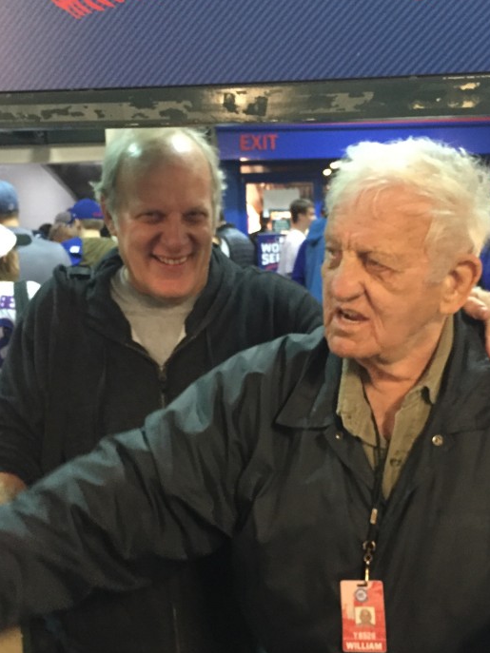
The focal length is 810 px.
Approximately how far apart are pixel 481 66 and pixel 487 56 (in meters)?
0.01

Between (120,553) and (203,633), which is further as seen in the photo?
(203,633)

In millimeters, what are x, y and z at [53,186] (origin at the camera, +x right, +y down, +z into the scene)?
(-2334, -1704, 10142)

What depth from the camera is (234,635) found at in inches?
64.7

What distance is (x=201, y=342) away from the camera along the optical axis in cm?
164

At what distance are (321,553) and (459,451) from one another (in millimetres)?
274

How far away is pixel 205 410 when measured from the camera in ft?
4.52

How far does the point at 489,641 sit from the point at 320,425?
438mm

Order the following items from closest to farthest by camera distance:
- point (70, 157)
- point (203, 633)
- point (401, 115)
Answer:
point (401, 115) → point (203, 633) → point (70, 157)

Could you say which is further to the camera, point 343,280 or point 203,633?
point 203,633

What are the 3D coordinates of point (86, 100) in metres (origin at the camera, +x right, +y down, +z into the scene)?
(-0.23, -0.33, 1.21)

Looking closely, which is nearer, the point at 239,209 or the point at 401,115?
the point at 401,115

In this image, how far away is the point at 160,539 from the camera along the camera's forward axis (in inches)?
53.6

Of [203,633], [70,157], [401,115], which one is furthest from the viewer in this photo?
[70,157]

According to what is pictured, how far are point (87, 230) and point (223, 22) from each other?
4193 mm

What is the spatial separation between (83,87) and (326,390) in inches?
23.6

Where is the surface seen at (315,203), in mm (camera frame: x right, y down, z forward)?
(784, -1356, 9009)

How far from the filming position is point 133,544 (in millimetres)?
1336

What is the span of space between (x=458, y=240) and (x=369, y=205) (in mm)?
158

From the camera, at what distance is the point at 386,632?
1.25 meters

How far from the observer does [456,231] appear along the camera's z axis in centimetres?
128

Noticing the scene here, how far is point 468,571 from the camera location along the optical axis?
47.8 inches

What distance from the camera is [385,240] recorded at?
1.26 m
